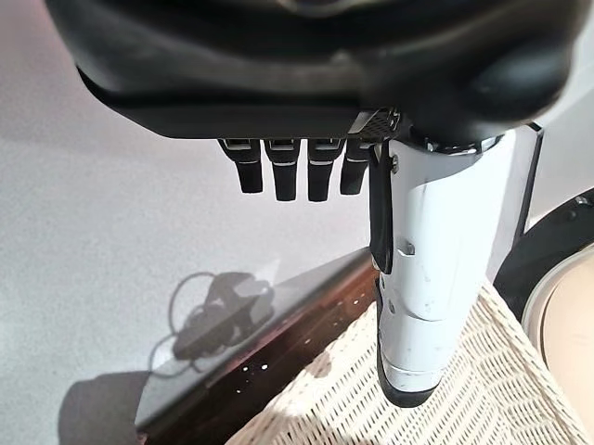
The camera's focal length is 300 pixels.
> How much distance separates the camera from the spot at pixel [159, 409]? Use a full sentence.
The camera is separated from the spot at pixel [159, 409] by 502 millimeters.
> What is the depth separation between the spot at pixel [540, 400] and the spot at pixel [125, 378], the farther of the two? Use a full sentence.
Behind the spot at pixel [540, 400], at a greater camera distance, sits the spot at pixel [125, 378], by 188 millimeters.
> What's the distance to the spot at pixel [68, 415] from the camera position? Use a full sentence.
The spot at pixel [68, 415] lies at roughly 463 millimeters from the camera.
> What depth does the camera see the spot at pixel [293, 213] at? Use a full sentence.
Looking through the camera, the spot at pixel [293, 213] is about 766 millimeters away.
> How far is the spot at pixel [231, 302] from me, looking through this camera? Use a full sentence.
Looking through the camera, the spot at pixel [231, 302] is about 619 millimeters away.
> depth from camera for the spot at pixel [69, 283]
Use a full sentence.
The spot at pixel [69, 283] lies at roughly 544 millimeters from the camera.
